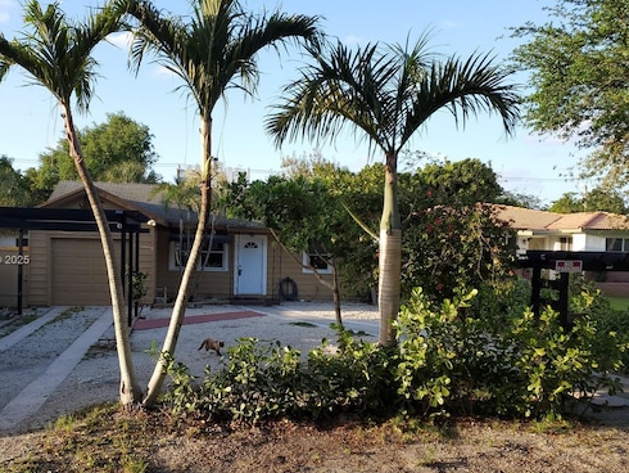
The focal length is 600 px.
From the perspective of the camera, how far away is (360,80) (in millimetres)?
5768

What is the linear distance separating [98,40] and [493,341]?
4.57 meters

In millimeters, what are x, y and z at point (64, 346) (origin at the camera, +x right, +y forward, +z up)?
(-4223, 9828, -1854)

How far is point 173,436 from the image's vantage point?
16.0 ft

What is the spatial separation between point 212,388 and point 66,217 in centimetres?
689

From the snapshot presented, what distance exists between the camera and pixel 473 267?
21.4 feet

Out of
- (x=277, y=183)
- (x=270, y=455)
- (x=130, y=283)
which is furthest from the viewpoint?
(x=130, y=283)

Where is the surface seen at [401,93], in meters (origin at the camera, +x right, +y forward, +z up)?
(0.82, 5.84, 1.36)

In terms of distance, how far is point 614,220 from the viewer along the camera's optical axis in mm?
11975

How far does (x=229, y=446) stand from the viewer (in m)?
4.72

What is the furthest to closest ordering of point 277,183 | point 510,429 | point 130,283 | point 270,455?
point 130,283
point 277,183
point 510,429
point 270,455

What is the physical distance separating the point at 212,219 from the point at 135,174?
16.6m

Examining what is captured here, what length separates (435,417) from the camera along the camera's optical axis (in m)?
5.58

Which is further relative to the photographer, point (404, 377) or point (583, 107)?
point (583, 107)

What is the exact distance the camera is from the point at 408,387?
5.31 meters

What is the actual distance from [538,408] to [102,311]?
39.0ft

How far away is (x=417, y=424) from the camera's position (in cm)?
530

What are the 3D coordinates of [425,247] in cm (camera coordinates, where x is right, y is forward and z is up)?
(123, 675, -12)

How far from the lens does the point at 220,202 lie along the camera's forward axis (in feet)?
23.2

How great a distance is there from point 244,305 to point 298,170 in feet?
40.8

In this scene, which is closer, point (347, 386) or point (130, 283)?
point (347, 386)

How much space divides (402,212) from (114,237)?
11039mm
